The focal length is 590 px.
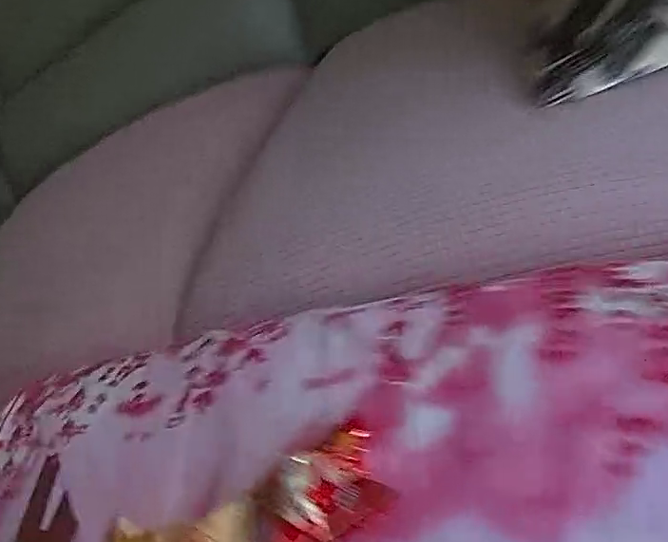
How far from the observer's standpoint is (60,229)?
819mm

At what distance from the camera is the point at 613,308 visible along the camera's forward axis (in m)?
0.278

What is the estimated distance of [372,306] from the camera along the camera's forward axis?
0.376m

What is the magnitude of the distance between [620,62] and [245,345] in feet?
1.092

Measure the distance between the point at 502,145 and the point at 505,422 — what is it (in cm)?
22.5

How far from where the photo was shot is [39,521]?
1.246ft

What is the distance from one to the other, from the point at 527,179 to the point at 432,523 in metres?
0.238

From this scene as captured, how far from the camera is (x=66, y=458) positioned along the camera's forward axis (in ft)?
1.359

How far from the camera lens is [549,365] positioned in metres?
0.272

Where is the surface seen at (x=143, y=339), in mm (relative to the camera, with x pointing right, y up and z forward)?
(-185, -57, 541)

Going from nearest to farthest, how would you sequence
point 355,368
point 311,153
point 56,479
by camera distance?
1. point 355,368
2. point 56,479
3. point 311,153

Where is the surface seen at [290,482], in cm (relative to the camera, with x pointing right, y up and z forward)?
(-2.2, -9.3, 25.0)

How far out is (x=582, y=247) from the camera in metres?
0.326

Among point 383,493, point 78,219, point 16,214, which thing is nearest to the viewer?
point 383,493

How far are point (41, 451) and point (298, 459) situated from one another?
30.0 centimetres

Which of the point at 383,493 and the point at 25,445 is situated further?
the point at 25,445

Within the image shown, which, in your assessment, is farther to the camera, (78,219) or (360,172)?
(78,219)

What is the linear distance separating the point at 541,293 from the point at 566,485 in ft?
0.382

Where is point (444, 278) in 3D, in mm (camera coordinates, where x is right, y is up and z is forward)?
(68, -4, 362)

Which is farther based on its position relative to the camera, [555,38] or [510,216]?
[555,38]

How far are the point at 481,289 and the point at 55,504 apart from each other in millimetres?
342

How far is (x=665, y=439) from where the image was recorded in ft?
0.713

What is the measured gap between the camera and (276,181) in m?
0.548
